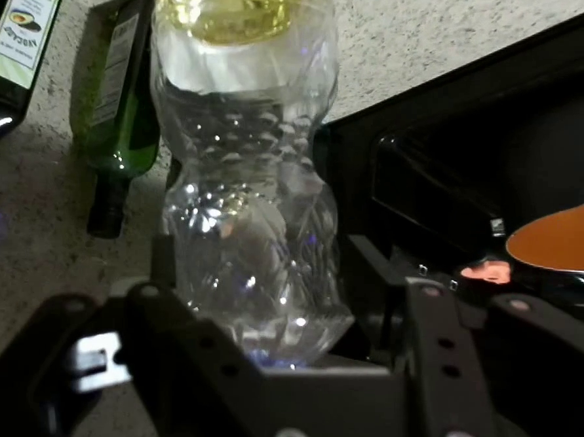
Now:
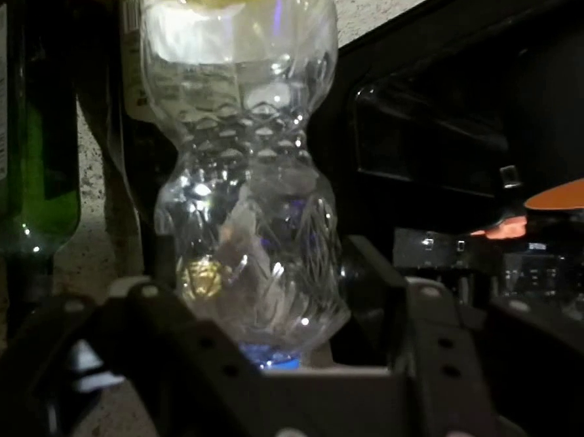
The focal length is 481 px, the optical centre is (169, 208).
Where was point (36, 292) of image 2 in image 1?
[115, 198]
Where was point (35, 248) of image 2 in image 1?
[121, 166]
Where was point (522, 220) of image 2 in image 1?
[505, 265]
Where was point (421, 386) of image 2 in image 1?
on the gripper
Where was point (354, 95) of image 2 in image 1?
[377, 141]
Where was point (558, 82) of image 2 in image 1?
[535, 147]
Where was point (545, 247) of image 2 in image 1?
hidden
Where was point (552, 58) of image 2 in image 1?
[533, 129]
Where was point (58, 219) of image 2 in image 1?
[139, 155]
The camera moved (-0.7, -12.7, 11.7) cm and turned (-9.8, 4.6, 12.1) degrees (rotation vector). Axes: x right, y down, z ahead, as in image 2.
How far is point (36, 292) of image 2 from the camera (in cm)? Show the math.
In image 1: (115, 198)
Lens distortion: small
Corrected for the turn = (115, 198) rotated by (9.8, -4.6, -12.1) degrees = (65, 131)
Shift in y = 131 − 292 = -161 px
Pixels from centre = 131 − 208 = -77 px
Depth = (focal length × move down − pixels from centre × move ahead) / shift = (481 × (-12.7) − (-77) × 11.7) / (-161) = (-6108.7 − (-900.9)) / (-161) = -5207.8 / (-161) = 32.3 cm
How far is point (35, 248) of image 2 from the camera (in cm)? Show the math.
In image 1: (121, 166)
Lens distortion: small
Corrected for the turn = (121, 166) rotated by (9.8, -4.6, -12.1) degrees = (63, 96)
Shift in y = 96 − 248 = -152 px
Pixels from centre = 96 − 208 = -112 px
Depth = (focal length × move down − pixels from centre × move ahead) / shift = (481 × (-12.7) − (-112) × 11.7) / (-152) = (-6108.7 − (-1310.4)) / (-152) = -4798.3 / (-152) = 31.6 cm
